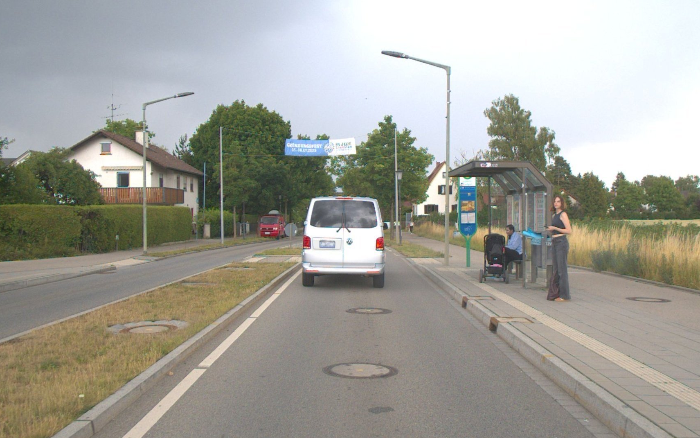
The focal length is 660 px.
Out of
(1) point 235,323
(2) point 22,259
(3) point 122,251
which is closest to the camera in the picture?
(1) point 235,323

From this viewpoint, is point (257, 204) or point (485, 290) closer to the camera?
point (485, 290)

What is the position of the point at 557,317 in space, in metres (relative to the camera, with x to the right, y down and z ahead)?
(2.97, 1.34, 9.41)

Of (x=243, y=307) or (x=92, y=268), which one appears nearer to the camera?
(x=243, y=307)

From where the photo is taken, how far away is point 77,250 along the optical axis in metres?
27.7

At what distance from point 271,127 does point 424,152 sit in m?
19.7

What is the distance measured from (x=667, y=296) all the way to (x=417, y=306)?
488 cm

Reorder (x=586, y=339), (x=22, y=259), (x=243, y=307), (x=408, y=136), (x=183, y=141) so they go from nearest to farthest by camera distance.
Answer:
(x=586, y=339)
(x=243, y=307)
(x=22, y=259)
(x=408, y=136)
(x=183, y=141)

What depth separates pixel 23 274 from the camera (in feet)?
63.0

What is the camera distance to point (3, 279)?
56.7ft

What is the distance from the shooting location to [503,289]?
13.2m

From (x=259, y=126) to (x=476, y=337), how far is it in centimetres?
6010

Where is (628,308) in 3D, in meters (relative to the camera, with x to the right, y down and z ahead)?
(4.45, 1.36, 10.47)

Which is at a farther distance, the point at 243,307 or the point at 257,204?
the point at 257,204

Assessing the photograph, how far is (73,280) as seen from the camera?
1828 cm

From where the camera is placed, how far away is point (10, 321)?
34.4 feet

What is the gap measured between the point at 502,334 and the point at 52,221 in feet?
75.6

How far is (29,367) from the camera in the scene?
6.74m

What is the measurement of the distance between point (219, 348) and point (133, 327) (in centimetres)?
207

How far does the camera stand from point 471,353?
7.64m

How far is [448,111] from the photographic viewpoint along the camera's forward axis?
20.6 meters

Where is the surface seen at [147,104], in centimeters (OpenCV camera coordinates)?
(-859, -461, 2807)

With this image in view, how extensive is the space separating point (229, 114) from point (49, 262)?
45.1m
